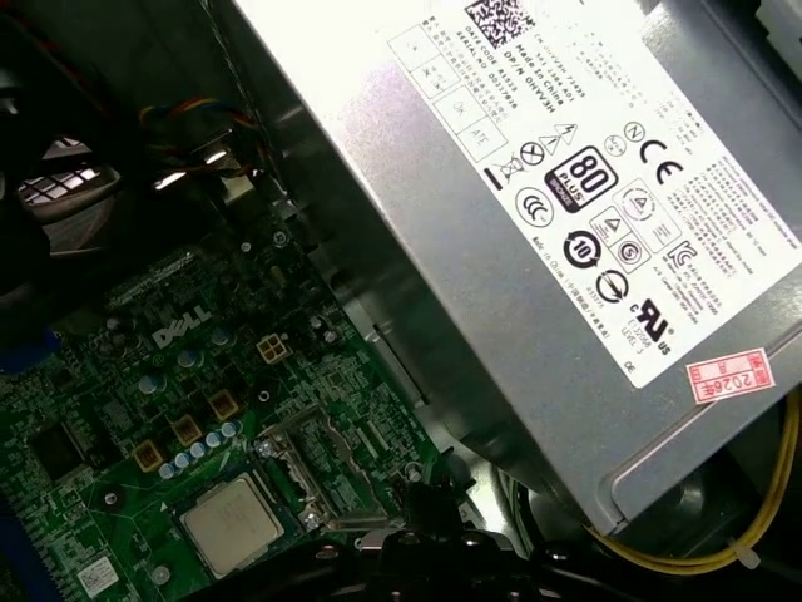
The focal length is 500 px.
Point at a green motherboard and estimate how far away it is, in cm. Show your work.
Position in the image: (209, 423)
Endpoints: (34, 542), (363, 339)
Size in the image = √((363 − 34)² + (542 − 339)²) = 387 px
True size ≈ 15.8 cm
Distance = focal length × true size ÷ size in the image = 500 × 15.8 ÷ 387 = 20.4 cm
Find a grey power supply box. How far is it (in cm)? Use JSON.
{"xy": [553, 188], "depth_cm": 8.8}
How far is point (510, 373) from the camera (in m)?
0.083
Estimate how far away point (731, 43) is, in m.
0.094
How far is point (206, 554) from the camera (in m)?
0.200
